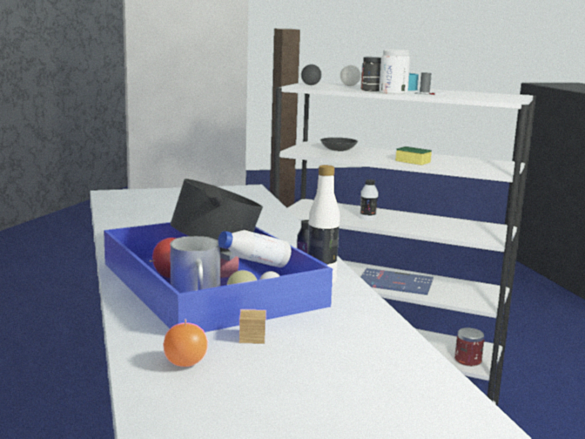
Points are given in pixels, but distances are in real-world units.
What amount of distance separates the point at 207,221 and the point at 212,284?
141 mm

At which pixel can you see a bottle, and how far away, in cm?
(256, 247), 134.9 cm

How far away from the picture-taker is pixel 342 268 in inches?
61.47

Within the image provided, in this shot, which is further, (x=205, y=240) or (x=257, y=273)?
(x=257, y=273)

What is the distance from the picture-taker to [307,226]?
1529 mm

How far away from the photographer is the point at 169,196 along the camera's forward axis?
210.2 cm

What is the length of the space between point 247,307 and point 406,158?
109.7 centimetres

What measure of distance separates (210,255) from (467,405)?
51.9 centimetres

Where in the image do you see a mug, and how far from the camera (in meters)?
(194, 263), 1.310 meters

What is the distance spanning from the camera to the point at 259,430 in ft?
3.118

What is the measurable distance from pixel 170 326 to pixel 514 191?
3.925 ft

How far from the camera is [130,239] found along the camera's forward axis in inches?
60.76

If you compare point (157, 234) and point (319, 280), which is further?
point (157, 234)

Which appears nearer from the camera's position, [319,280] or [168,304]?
[168,304]

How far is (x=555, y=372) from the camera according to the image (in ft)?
9.031

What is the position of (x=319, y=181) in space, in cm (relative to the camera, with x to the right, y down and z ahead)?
(5.3, -7.3, 143.6)

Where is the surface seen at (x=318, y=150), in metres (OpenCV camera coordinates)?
(0.082, -0.222, 2.385)

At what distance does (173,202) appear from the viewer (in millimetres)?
2038

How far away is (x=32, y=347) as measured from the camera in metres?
2.777

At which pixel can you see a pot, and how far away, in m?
(210, 215), 1.419 m
